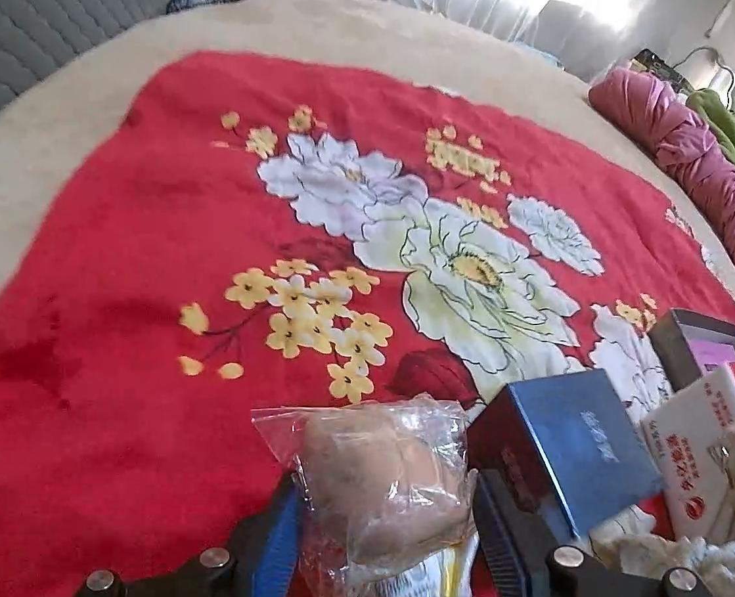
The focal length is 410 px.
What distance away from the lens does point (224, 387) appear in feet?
0.592

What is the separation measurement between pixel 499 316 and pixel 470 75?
0.669m

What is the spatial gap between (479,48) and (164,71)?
3.312 ft

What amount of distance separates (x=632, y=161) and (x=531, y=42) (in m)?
2.206

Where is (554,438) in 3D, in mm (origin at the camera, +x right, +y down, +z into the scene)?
(78, 56, 147)

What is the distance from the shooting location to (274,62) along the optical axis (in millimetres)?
433

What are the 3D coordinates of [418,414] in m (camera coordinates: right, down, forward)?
(0.015, 0.033, 0.112)

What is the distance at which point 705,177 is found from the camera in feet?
2.413

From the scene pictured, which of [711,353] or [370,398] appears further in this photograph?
[711,353]

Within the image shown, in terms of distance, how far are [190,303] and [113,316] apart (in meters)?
0.044

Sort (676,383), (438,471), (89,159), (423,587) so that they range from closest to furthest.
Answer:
(438,471) → (423,587) → (89,159) → (676,383)

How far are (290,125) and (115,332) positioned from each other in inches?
10.54

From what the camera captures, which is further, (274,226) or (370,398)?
(274,226)

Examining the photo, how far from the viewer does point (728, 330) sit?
13.93 inches

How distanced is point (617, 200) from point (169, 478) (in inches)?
23.82

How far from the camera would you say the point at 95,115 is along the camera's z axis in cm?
33.3

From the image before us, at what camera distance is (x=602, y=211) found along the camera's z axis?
1.481 feet

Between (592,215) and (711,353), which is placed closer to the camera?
(711,353)

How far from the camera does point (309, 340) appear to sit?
21.2cm

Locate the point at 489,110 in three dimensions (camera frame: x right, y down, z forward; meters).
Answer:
(0.168, -0.281, 0.524)

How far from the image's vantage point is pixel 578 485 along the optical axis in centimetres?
13.3

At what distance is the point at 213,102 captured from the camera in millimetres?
348

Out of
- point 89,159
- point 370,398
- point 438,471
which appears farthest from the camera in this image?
point 89,159
